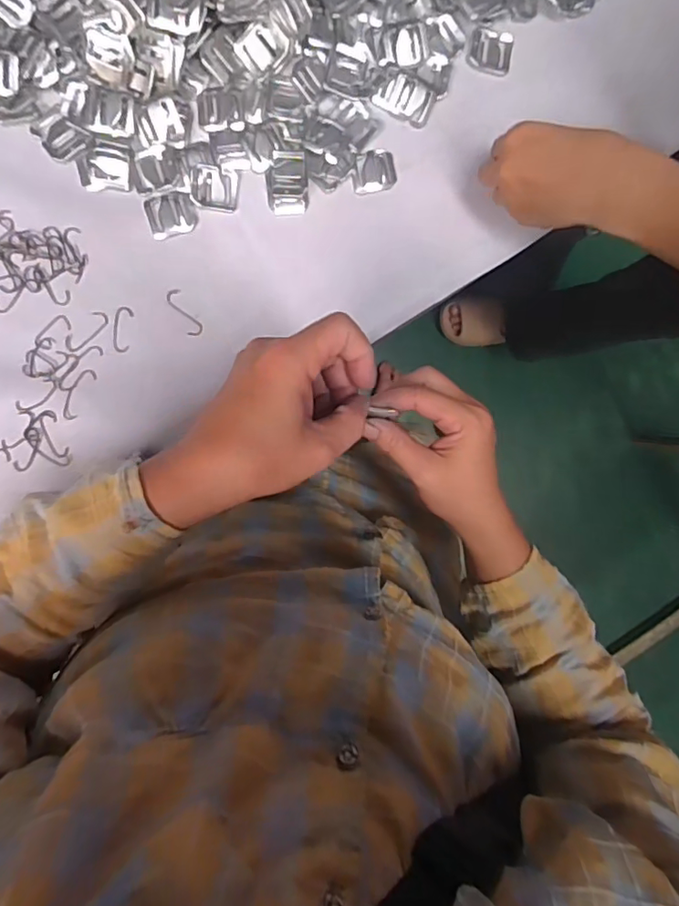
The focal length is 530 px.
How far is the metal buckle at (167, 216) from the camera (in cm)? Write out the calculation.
Endpoints: (147, 220), (196, 208)
Actual span ≈ 3.8 cm
Span in pixels = √((196 - 147)² + (220 - 208)²) = 50 px
Depth = focal length · actual span / span in pixels = 530 · 3.8 / 50 = 40.3 cm
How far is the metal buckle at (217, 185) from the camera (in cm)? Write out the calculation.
Endpoints: (190, 187), (239, 187)
Actual span ≈ 3.7 cm
Span in pixels = 239 - 190 = 49 px
Depth = focal length · actual span / span in pixels = 530 · 3.7 / 49 = 40.0 cm
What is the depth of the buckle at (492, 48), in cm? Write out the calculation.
Endpoints: (494, 30), (485, 72)
Actual span ≈ 3.5 cm
Span in pixels = √((494 - 485)² + (72 - 30)²) = 43 px
Depth = focal length · actual span / span in pixels = 530 · 3.5 / 43 = 43.1 cm
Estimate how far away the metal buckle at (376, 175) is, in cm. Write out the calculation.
Endpoints: (351, 174), (396, 174)
Actual span ≈ 3.6 cm
Span in pixels = 396 - 351 = 45 px
Depth = focal length · actual span / span in pixels = 530 · 3.6 / 45 = 42.4 cm
